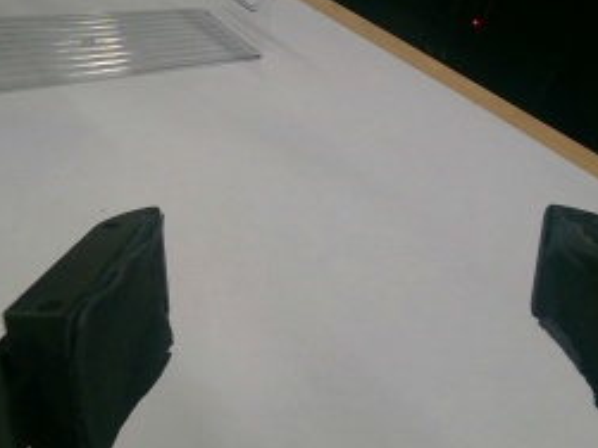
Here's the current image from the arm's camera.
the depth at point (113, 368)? 7.3 centimetres
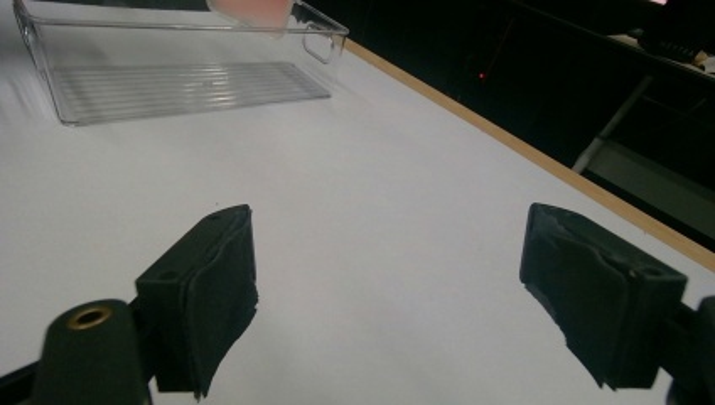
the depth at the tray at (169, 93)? 32.7 centimetres
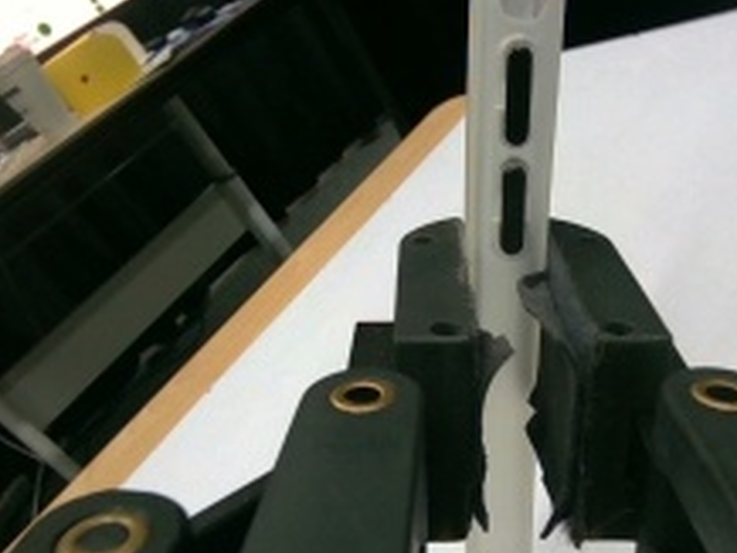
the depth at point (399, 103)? 158.0 centimetres
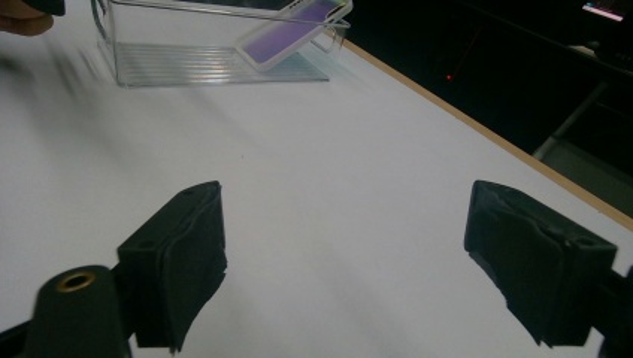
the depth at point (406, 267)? 21.6 centimetres
